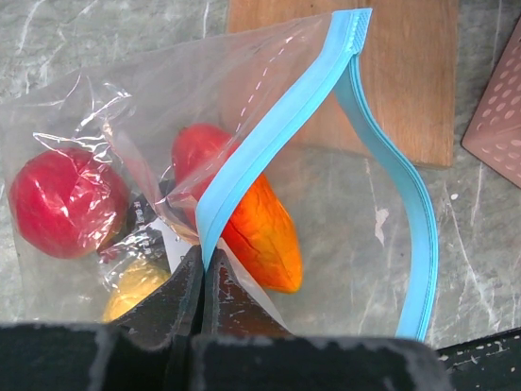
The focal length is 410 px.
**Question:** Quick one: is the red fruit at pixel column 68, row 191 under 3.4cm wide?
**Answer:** no

